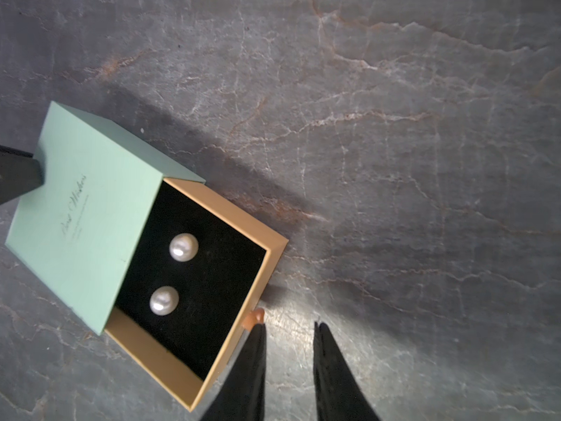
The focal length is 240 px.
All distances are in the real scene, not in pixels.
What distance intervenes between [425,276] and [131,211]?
0.147m

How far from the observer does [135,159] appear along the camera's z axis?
11.9cm

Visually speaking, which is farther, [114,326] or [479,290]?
[114,326]

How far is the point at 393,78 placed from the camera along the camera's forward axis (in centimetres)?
11.3

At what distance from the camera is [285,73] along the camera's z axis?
12.9 cm

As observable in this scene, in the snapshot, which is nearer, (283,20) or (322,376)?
(322,376)

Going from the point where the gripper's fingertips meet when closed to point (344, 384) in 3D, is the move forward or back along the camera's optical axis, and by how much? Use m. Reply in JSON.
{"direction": "back", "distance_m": 0.030}

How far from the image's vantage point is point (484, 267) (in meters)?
0.105

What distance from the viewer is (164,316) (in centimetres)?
14.8

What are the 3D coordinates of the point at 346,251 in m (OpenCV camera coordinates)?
(0.035, 0.020, 0.123)

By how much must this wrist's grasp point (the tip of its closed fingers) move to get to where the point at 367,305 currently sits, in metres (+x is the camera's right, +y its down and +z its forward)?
(0.042, -0.003, 0.025)

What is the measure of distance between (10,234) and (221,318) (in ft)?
0.458

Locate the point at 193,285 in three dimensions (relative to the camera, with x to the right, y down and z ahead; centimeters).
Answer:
(-5.1, 4.1, 14.3)

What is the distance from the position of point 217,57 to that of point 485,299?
184mm

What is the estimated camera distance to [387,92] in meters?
0.114

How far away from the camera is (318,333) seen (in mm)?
124

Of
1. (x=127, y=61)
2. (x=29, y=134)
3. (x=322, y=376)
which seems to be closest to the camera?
(x=322, y=376)

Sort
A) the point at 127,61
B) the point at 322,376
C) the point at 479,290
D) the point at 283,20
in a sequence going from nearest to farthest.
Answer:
the point at 322,376 < the point at 479,290 < the point at 283,20 < the point at 127,61

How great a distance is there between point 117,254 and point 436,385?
16.9 centimetres

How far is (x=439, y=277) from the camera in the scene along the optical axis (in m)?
0.111

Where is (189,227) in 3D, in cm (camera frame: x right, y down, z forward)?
(-5.4, 0.9, 14.2)

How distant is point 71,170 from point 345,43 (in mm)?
160

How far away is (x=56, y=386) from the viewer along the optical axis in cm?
19.6

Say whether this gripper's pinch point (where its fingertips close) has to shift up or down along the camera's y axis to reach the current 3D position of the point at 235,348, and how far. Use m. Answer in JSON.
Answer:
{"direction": "down", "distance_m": 0.028}

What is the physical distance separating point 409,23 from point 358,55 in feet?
0.085

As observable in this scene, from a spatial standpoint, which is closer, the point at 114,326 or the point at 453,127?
the point at 453,127

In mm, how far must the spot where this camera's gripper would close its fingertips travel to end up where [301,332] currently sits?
40
